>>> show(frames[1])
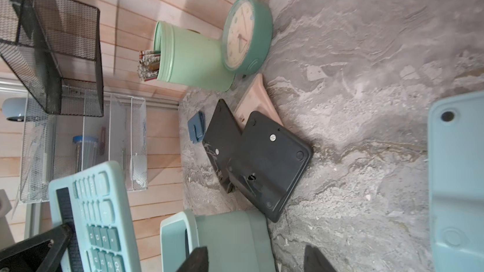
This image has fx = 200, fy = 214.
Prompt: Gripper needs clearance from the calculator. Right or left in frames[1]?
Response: Right

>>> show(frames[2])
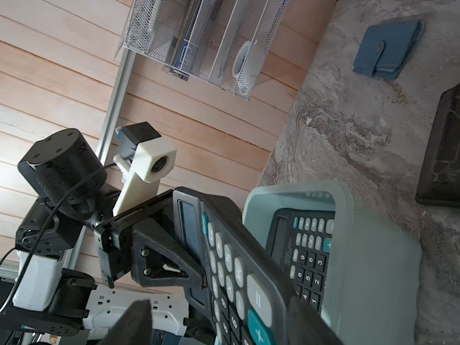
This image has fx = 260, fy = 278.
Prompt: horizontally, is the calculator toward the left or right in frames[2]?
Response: Right

